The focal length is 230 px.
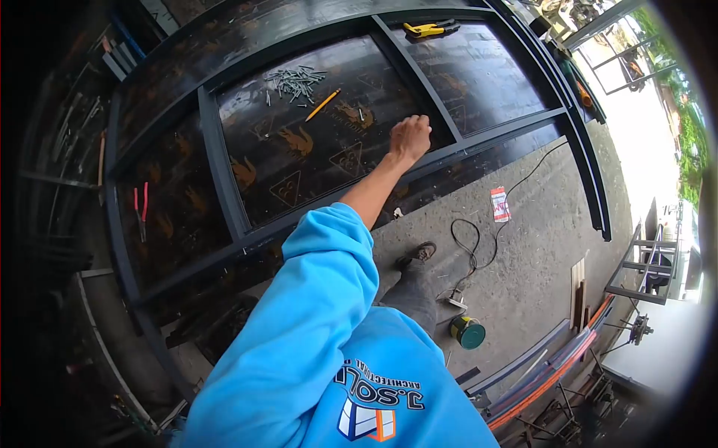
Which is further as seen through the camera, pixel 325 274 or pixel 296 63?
pixel 296 63

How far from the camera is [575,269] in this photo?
1.346 meters

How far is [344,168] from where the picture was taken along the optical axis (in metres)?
0.547

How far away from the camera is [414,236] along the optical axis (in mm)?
1309

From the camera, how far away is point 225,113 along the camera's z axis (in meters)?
0.527

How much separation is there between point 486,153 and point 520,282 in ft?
4.095

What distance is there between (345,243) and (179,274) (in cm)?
63.6

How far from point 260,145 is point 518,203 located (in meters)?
1.574

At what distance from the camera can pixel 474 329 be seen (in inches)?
42.07

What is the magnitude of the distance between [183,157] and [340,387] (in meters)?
0.733

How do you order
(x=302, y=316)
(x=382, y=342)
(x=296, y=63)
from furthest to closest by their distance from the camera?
(x=296, y=63) → (x=382, y=342) → (x=302, y=316)

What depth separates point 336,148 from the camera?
21.53 inches

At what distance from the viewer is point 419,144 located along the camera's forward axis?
41.4 centimetres

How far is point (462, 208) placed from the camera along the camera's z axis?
1324 mm

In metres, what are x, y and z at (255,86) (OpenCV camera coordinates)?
(-0.328, -0.395, 0.532)

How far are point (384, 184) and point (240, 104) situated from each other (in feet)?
1.696

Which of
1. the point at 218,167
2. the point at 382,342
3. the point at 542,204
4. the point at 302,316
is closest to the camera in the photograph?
the point at 302,316

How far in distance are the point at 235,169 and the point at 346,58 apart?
446 millimetres

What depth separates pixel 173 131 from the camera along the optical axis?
513 millimetres

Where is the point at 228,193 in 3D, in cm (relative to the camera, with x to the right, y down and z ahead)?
(-34.4, -6.9, 49.7)

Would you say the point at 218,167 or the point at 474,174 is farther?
the point at 474,174

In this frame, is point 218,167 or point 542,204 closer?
point 218,167

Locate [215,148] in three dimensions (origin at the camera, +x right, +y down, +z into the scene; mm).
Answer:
(-403, -192, 492)
